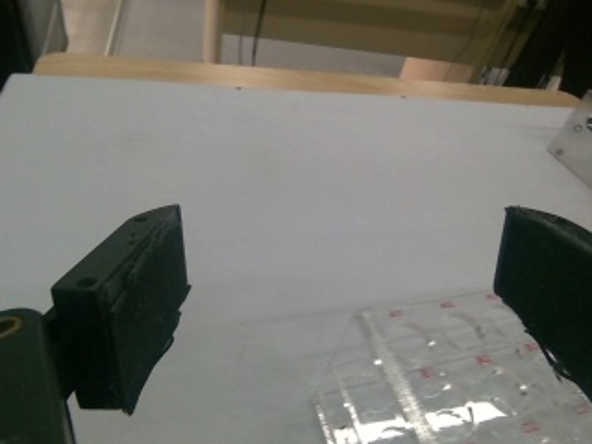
Query: Report the depth value at the spot at pixel (219, 206). (in centimeters)
Result: It's roughly 28.2 centimetres from the lens.
Query: Between the spot at pixel (544, 254) and the spot at pixel (478, 132), which is nearer the lens?
Result: Pretty sure it's the spot at pixel (544, 254).
Query: How far is the spot at pixel (406, 71) from me, looking through this camera? (in centimeters)
Result: Roughly 236.0 centimetres from the viewpoint.
Query: which is deeper the spot at pixel (265, 117) or the spot at pixel (250, 219)
Result: The more distant is the spot at pixel (265, 117).
Query: Based on this photo, what's the distance between the spot at pixel (10, 211) and the spot at pixel (250, 219)? (in centimeters)
Result: About 14.6 centimetres apart.
Query: What's the z-distance of the spot at pixel (10, 211) from the camera? (in centimeters)
Result: The camera is 24.3 centimetres from the spot at pixel (10, 211).
